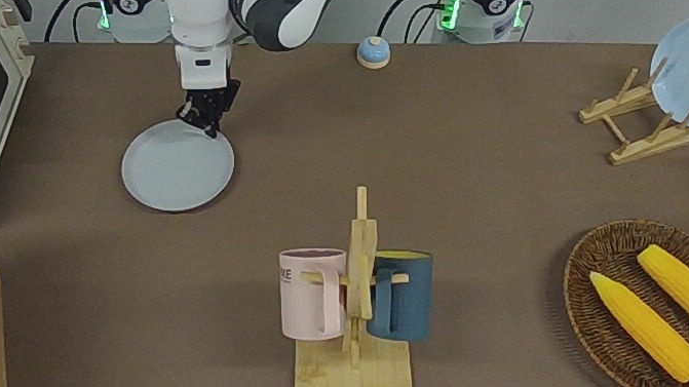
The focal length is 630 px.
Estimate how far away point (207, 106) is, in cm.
101.8
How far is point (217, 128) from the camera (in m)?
1.089
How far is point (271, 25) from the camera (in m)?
0.836
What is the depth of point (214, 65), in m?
0.909
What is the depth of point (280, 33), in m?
0.845
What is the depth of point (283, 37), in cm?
85.0
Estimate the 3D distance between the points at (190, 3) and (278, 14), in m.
0.123
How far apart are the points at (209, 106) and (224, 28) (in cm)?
15.8
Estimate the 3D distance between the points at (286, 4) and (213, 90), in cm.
21.8
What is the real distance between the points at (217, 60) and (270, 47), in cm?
9.3
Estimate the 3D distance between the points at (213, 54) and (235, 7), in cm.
7.7
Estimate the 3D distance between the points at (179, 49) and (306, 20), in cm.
19.9
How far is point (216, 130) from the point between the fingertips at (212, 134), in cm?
1.7
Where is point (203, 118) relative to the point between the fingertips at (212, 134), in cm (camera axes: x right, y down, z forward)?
-0.6, -2.6, -4.6
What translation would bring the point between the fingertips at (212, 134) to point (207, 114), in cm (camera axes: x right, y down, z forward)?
0.5, -3.1, -6.9
